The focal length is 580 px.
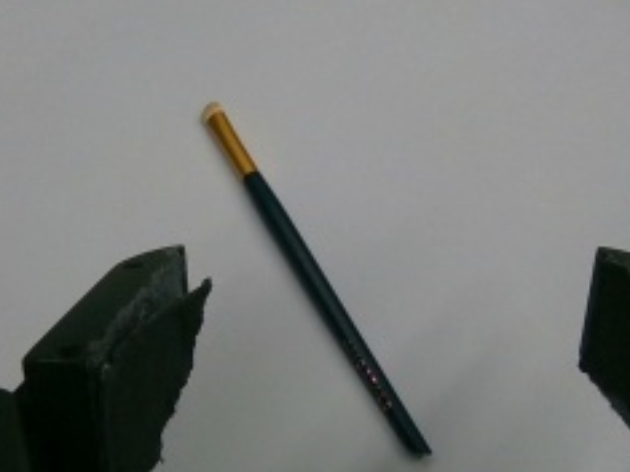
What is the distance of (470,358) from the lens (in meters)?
0.172

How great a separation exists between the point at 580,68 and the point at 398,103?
93 millimetres

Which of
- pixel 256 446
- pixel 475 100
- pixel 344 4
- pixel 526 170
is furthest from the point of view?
pixel 344 4

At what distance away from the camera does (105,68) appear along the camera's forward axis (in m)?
0.249

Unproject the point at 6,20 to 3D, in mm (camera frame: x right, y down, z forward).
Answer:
(-139, -97, 268)

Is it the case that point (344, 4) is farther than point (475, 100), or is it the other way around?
point (344, 4)

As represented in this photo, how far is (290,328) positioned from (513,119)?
0.441 ft

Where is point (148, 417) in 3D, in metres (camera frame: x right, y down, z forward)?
(-0.023, 0.025, 0.080)

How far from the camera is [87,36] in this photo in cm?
26.2

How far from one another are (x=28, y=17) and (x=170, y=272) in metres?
0.229

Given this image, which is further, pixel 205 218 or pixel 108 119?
pixel 108 119

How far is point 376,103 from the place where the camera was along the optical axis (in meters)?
0.243

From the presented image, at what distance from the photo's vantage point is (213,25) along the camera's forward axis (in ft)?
0.891

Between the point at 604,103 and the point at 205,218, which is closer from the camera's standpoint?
the point at 205,218

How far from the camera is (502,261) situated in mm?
195

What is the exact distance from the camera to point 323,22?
278mm

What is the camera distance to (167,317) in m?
0.089

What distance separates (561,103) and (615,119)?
0.076 ft

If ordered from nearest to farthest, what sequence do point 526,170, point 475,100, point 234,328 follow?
point 234,328 < point 526,170 < point 475,100

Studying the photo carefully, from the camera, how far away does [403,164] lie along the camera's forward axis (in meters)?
0.222

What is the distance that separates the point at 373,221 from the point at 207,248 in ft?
0.189

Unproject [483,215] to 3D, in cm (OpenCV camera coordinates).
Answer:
(6.1, -0.7, 20.8)

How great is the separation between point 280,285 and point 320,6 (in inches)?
6.42
